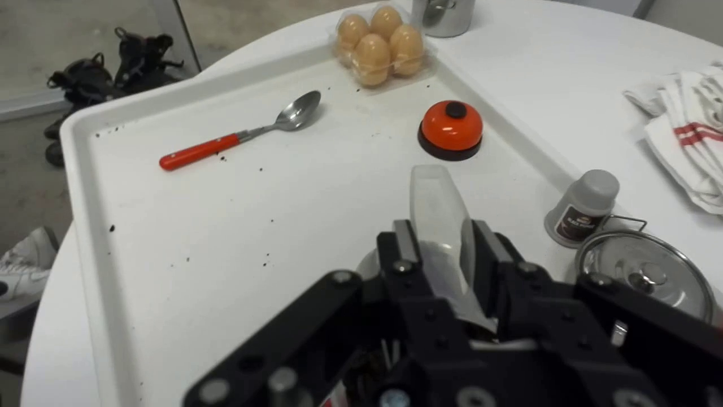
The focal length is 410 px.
<question>Starting at the spoon seen at (x=293, y=113) and applying the offset to the orange timer seen at (x=452, y=127) twice, on which side of the orange timer seen at (x=452, y=127) do you land, left or right?</question>
<answer>right</answer>
<question>From the camera, which is not to the left of the other, the grey shaker seen at (x=582, y=206) or the spoon seen at (x=293, y=113)?</question>
<answer>the grey shaker</answer>
<question>Put a dot at the midpoint of the orange timer seen at (x=452, y=127) and the grey shaker seen at (x=582, y=206): is the grey shaker seen at (x=582, y=206) to the dot's left or right?</question>
<answer>right</answer>
